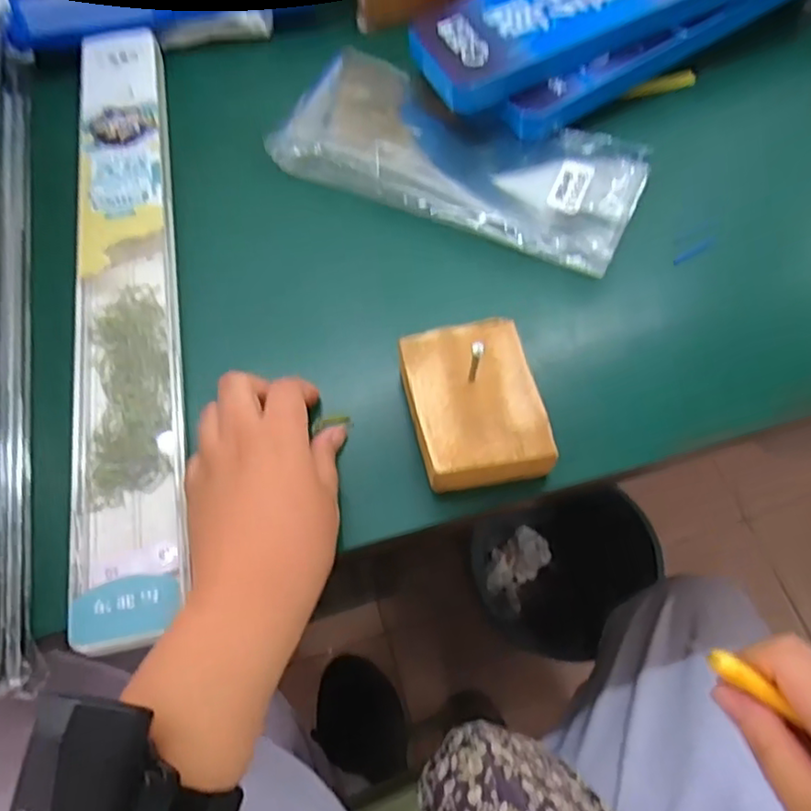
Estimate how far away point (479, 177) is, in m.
0.445
